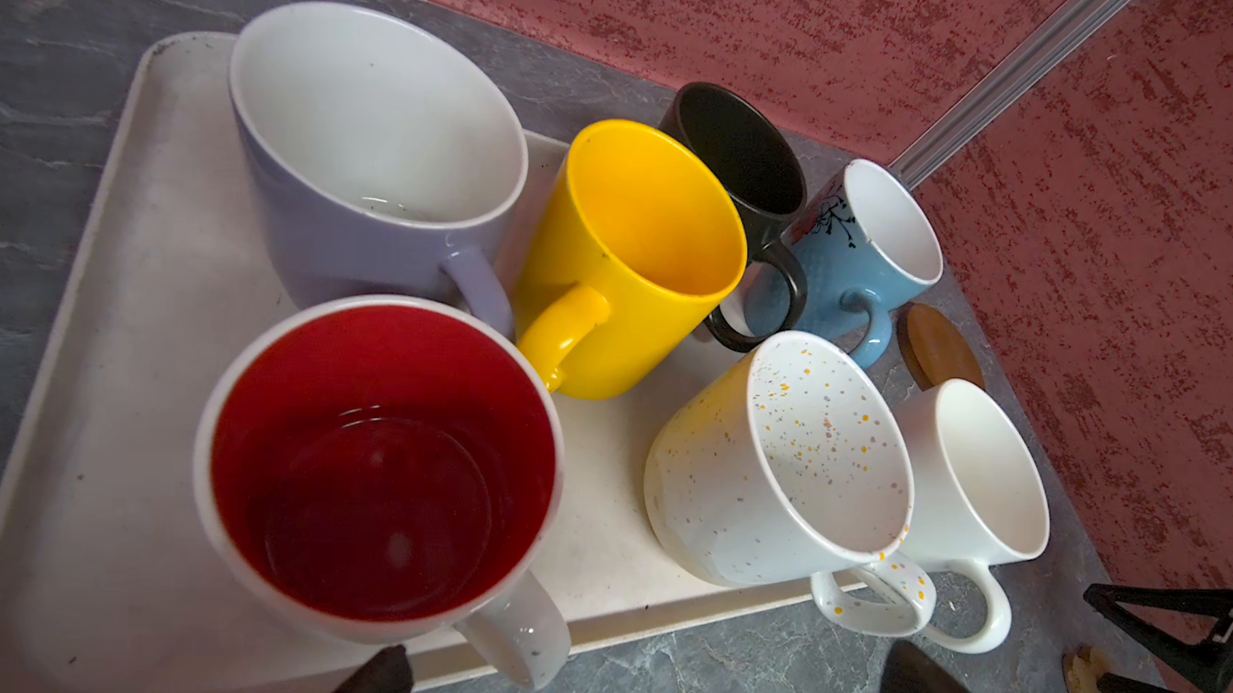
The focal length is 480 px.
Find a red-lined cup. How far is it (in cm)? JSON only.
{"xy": [378, 466], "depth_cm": 18.5}
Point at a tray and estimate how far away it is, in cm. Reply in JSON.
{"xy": [127, 653], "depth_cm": 14.0}
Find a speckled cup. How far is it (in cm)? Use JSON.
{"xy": [776, 487], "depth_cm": 16.2}
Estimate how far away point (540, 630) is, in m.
0.135
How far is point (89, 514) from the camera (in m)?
0.148
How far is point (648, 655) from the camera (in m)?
0.218
